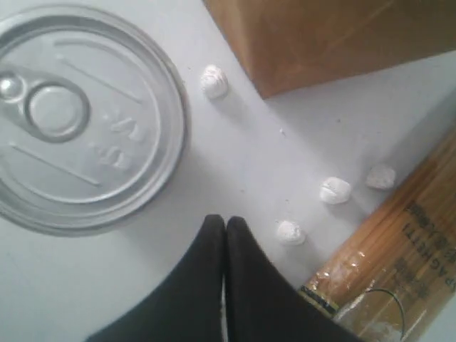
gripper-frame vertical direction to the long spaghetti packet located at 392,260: down
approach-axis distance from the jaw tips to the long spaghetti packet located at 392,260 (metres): 0.094
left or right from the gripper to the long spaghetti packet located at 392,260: right
